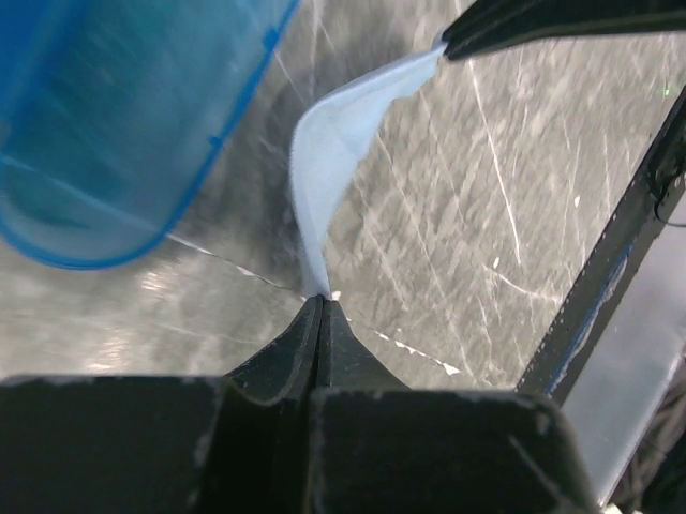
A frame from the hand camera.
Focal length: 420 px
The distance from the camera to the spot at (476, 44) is 0.131 m.
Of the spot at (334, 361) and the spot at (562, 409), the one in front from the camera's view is the spot at (334, 361).
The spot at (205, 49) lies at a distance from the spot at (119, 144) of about 0.047 m.
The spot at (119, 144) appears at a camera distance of 0.149 m.
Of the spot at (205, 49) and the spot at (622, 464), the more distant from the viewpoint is the spot at (622, 464).
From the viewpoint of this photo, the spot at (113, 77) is 0.142 m away.
